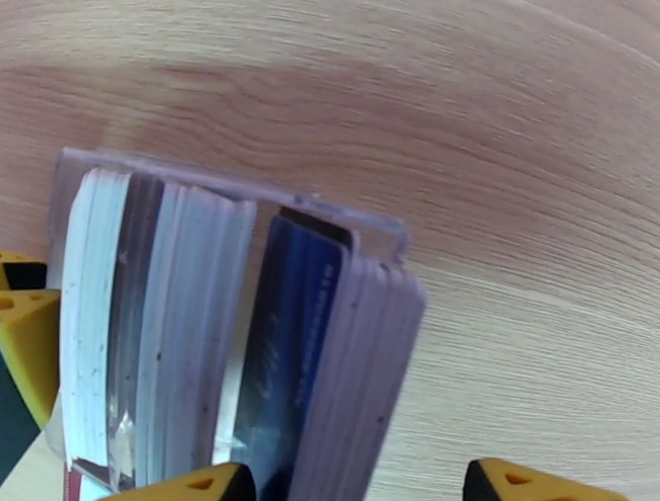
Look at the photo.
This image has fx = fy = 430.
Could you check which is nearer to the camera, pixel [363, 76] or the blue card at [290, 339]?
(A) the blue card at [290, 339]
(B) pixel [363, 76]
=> A
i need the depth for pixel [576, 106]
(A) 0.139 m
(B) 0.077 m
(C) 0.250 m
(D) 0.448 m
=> A
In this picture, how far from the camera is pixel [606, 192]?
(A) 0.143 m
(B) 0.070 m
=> A
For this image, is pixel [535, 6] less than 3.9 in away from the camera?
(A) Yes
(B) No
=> B
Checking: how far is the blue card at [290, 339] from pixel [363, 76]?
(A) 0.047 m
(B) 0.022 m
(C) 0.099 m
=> C
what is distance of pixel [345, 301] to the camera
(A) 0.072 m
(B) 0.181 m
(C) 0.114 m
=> A
